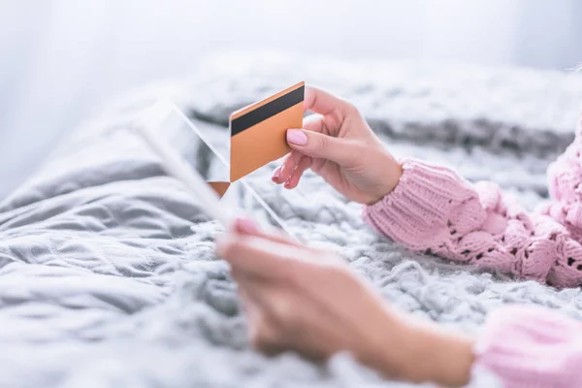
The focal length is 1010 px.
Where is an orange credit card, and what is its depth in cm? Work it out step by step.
Pixel: (264, 130)
Edge pixels: (230, 180), (304, 82)
Apparent span = √((304 − 230)² + (180 − 82)²) = 123 px
True span ≈ 9.5 cm
Depth = focal length × true span ÷ apparent span = 1010 × 9.5 ÷ 123 = 78.0 cm
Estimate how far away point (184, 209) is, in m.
0.863
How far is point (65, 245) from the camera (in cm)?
78.0
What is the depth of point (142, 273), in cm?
75.4
